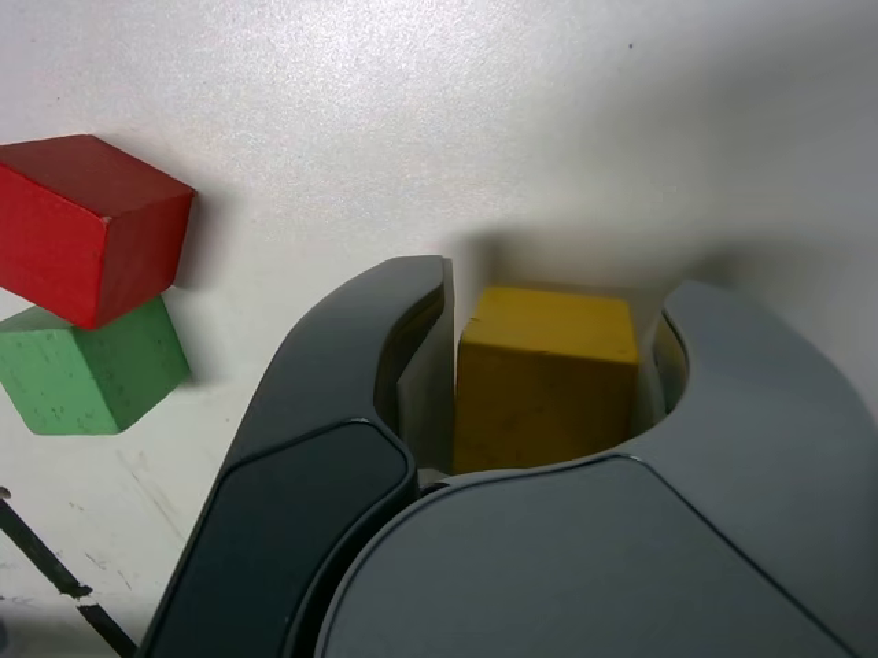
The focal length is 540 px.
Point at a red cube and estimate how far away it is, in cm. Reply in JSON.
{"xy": [89, 228], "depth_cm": 14.8}
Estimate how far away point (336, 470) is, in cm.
7.0
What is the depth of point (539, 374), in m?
0.117
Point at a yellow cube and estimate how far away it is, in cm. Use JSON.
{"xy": [548, 377], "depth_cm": 11.6}
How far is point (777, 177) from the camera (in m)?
0.143
